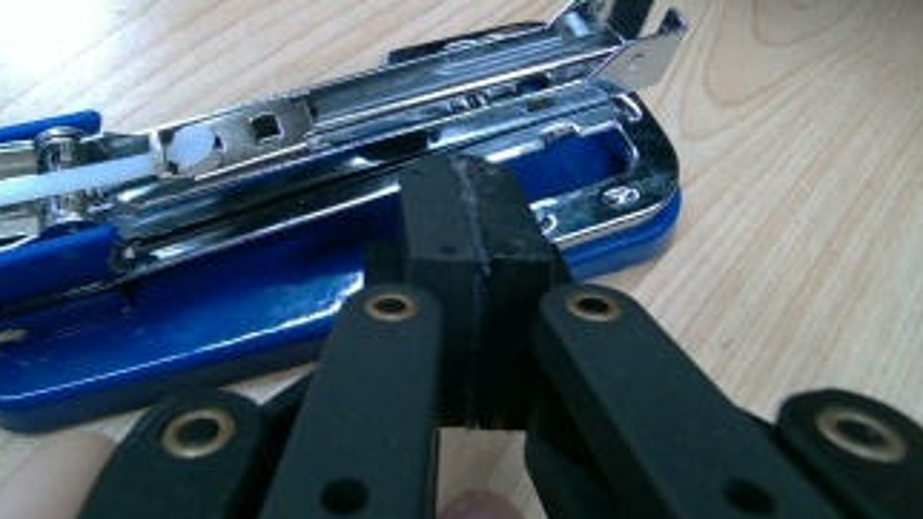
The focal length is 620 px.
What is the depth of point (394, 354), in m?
0.064
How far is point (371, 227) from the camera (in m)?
0.104
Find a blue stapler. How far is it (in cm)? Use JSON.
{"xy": [141, 259], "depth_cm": 9.7}
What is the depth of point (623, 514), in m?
0.053
